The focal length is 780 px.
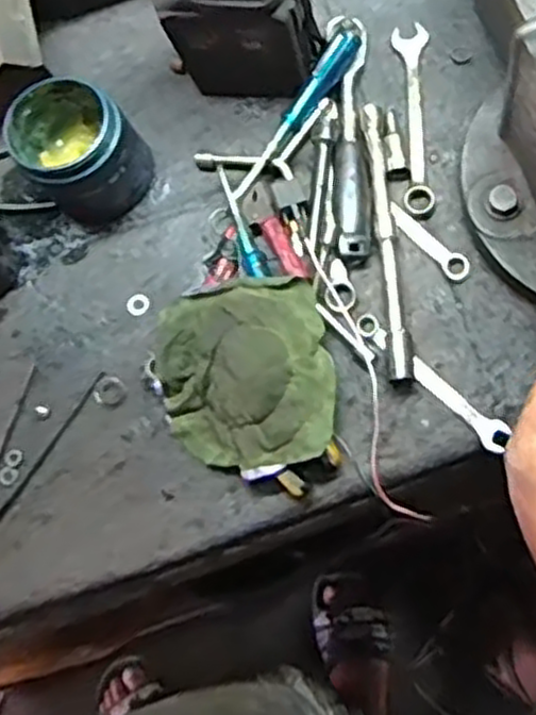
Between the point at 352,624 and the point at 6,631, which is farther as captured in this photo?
the point at 352,624

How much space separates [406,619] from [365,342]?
32.43 inches

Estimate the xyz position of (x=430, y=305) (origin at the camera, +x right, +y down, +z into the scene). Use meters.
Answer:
(0.139, -0.045, 0.658)

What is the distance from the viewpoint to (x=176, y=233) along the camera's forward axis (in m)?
0.722

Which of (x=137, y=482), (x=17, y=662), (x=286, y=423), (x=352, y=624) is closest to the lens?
(x=286, y=423)

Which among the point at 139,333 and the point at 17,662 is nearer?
the point at 139,333

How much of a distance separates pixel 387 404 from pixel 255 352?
115mm

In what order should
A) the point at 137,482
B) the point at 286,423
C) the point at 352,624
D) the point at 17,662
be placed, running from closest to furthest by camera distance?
the point at 286,423 → the point at 137,482 → the point at 17,662 → the point at 352,624

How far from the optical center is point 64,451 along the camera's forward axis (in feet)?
2.331

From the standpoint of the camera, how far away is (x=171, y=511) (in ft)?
2.231

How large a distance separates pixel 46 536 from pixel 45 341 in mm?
159

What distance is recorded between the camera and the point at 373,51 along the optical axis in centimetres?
71.6

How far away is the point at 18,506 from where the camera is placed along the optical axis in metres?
0.712

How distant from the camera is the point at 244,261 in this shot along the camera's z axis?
0.675 meters

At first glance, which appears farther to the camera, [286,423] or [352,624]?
[352,624]

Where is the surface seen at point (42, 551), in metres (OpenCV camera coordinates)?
(-0.173, 0.146, 0.704)

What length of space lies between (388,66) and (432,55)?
1.77 inches

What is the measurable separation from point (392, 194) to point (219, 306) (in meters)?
0.179

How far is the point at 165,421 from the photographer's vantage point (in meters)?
0.699

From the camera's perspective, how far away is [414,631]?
1.334 m

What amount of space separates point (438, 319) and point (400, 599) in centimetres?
80.8

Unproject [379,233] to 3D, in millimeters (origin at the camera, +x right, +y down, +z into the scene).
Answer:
(96, -108, 663)

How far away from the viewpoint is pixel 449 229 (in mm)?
663
